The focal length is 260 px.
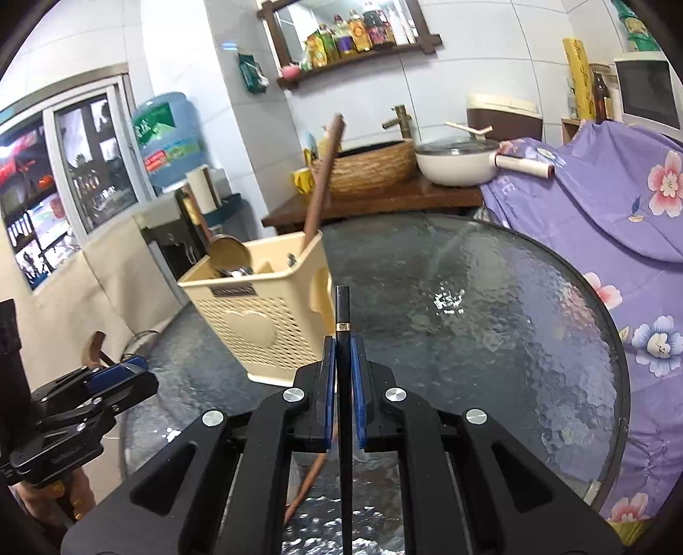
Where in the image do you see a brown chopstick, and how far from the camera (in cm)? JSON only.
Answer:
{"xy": [310, 478], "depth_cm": 18.2}

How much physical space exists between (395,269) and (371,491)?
34.4 cm

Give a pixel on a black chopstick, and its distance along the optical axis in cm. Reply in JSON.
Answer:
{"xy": [342, 312], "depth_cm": 12.6}

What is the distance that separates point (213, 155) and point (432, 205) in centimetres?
91.2

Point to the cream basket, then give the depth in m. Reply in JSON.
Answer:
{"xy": [265, 325], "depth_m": 0.224}

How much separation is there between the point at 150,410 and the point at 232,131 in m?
0.982

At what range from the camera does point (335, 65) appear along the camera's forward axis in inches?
34.44

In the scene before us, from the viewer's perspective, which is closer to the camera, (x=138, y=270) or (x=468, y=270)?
(x=468, y=270)

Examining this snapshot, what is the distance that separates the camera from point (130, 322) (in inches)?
34.23

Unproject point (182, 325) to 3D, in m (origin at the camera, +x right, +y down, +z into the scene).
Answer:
(-0.332, 0.103, 0.471)

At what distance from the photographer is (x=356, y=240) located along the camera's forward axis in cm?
58.6

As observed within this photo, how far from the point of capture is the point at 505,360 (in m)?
0.233

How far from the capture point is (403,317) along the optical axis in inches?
13.31

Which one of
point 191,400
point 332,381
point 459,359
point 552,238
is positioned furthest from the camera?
point 552,238

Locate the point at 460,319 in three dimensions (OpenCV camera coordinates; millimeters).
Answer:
(151, 55, 304)

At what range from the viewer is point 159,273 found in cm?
102.9

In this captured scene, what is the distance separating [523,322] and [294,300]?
0.270 m

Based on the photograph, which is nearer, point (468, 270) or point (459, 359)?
point (459, 359)

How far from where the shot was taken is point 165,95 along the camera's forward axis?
673 mm

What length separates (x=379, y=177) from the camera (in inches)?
31.62
